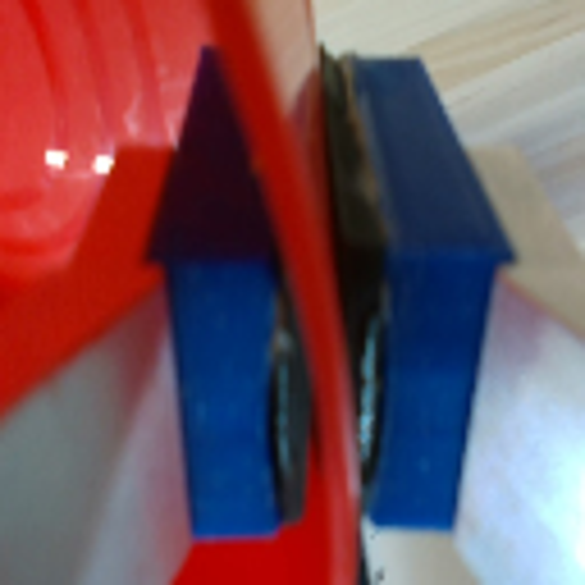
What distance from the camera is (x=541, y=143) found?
0.232 m

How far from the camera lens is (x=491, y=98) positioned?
232mm

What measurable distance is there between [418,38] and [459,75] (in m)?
0.020

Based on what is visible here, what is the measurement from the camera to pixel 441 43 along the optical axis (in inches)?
9.12

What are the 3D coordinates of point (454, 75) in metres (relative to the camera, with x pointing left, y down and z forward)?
(-0.066, -0.066, 0.233)

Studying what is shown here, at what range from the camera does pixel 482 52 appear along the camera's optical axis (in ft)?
0.754

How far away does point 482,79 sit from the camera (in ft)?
0.760

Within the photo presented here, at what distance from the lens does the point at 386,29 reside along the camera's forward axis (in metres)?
0.233

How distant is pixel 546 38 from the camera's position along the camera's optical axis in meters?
0.224

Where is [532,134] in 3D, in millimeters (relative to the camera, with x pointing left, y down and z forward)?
(-97, -48, 232)

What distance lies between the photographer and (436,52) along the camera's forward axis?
0.233 m

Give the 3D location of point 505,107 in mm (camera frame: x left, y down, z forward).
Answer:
(-86, -56, 232)

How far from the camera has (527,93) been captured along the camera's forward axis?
229 mm
